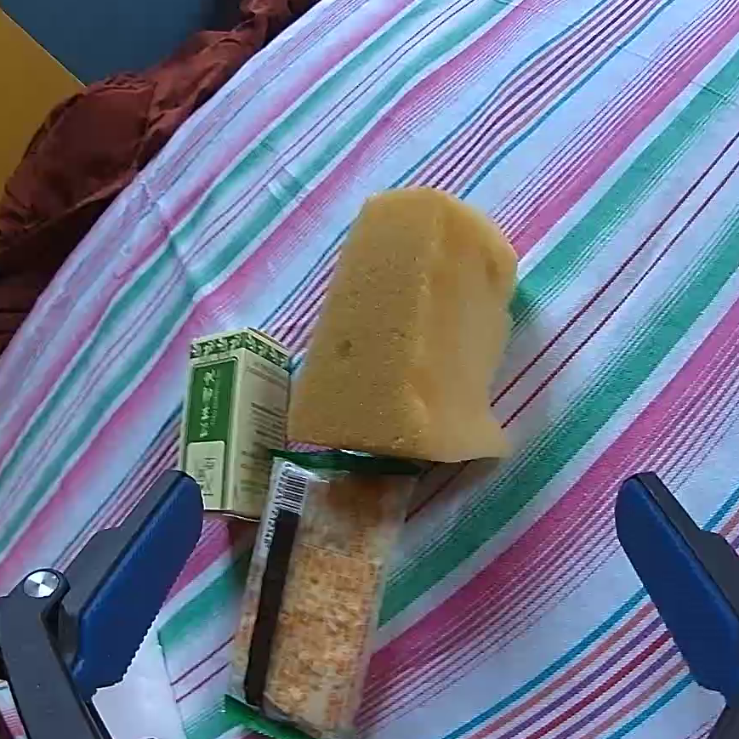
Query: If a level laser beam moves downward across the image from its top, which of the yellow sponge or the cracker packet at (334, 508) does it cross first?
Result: the yellow sponge
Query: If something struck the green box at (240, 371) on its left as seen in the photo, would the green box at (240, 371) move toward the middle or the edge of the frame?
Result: the middle
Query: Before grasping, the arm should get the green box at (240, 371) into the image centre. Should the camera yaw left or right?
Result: left
